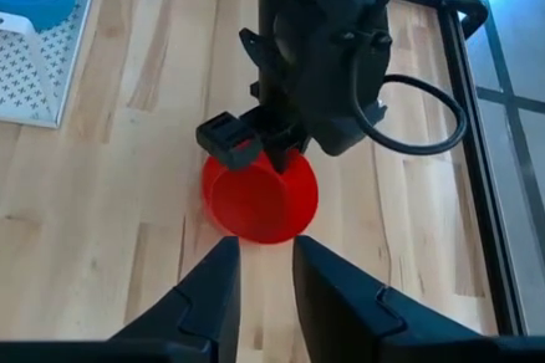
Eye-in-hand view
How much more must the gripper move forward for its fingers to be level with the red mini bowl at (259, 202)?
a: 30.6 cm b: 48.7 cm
a
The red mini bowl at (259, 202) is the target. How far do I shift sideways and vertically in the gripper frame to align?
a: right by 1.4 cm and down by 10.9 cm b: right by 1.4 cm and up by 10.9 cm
a
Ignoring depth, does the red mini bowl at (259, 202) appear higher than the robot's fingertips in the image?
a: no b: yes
b
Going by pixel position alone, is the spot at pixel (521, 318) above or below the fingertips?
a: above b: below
b
